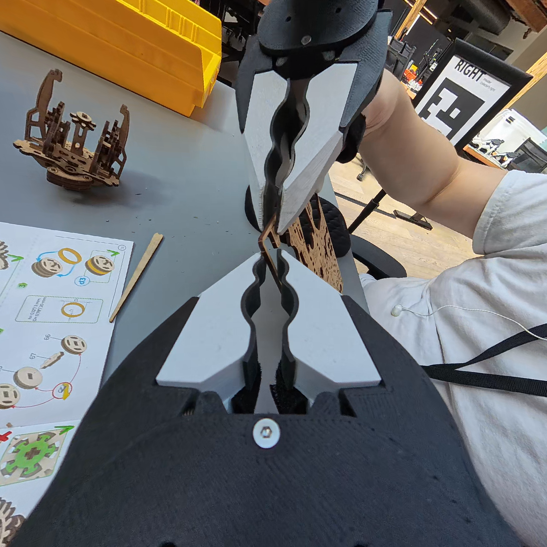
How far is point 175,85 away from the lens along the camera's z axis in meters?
0.356

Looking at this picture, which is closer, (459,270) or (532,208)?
(532,208)

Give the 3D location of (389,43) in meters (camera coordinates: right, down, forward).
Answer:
(1.320, -2.626, 2.616)

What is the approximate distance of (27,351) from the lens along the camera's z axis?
0.155 m

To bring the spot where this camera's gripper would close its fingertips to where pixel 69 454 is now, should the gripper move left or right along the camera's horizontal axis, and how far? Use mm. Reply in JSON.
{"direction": "left", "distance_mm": 44}

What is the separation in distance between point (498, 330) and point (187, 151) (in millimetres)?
481

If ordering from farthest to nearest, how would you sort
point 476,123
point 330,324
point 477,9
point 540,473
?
point 477,9 → point 476,123 → point 540,473 → point 330,324

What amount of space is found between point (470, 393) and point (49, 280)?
43.8 cm

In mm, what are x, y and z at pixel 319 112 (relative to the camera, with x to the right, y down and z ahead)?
(26, -91, 130)

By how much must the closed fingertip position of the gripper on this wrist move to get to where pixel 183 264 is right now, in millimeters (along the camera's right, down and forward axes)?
(-95, 5, 91)

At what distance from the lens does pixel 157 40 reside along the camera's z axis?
1.019ft

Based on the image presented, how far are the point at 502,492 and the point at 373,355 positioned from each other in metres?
0.318

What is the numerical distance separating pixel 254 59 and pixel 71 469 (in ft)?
0.685

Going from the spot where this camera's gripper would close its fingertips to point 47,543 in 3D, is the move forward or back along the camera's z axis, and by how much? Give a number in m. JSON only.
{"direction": "back", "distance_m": 0.115}

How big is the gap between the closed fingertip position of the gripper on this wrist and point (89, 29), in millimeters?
422

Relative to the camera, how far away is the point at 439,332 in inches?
12.74

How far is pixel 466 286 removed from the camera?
334 mm

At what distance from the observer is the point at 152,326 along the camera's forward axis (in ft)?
0.652

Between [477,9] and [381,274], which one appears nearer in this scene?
[381,274]

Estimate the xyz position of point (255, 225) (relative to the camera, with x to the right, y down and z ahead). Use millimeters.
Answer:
(-25, -67, 318)

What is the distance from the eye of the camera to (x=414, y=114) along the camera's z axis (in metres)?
0.255

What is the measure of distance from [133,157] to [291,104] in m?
0.247

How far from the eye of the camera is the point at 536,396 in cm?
23.1

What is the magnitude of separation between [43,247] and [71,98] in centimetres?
24.5

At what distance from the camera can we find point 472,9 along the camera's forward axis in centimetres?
476.2

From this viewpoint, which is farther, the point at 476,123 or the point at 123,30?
the point at 476,123

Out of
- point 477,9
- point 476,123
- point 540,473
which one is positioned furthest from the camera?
point 477,9
